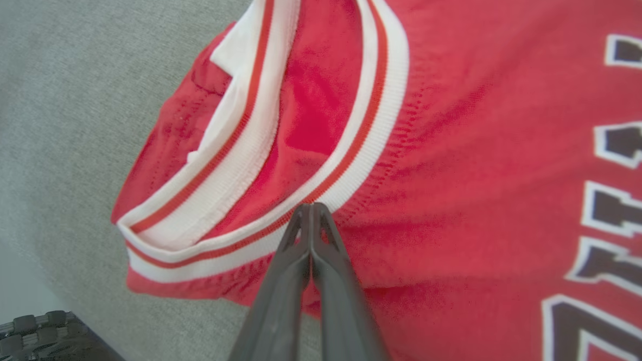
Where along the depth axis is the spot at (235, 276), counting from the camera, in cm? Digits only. 11.0
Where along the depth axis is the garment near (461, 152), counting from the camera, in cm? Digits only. 10.8
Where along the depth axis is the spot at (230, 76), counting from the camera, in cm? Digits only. 12.3
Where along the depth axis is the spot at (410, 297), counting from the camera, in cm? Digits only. 10.1
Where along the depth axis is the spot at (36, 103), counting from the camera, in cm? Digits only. 16.3
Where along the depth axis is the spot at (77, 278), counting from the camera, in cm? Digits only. 13.1
